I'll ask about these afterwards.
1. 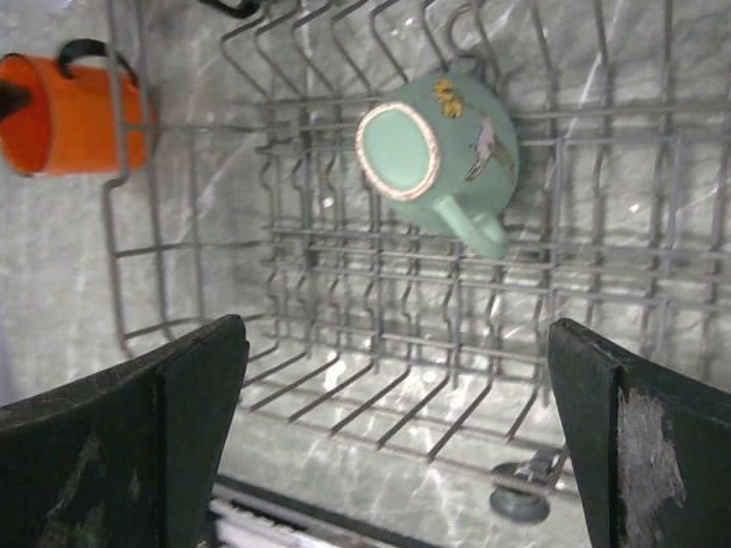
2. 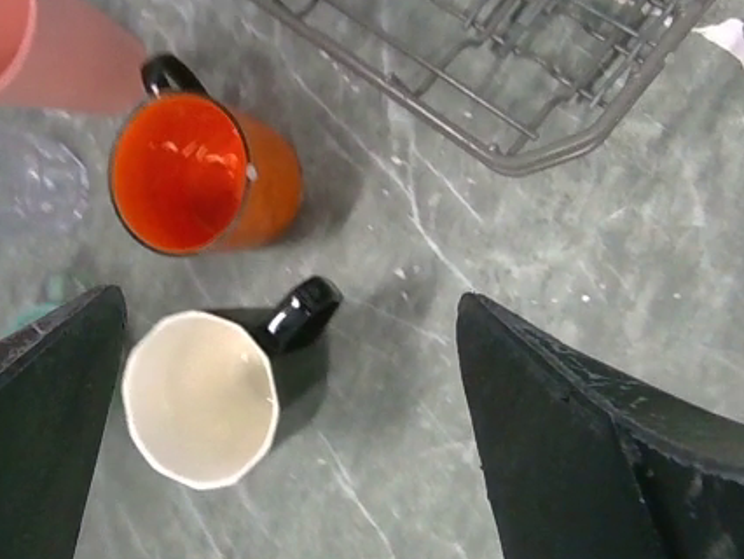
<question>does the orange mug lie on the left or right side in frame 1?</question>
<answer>Left</answer>
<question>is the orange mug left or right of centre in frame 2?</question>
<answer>Left</answer>
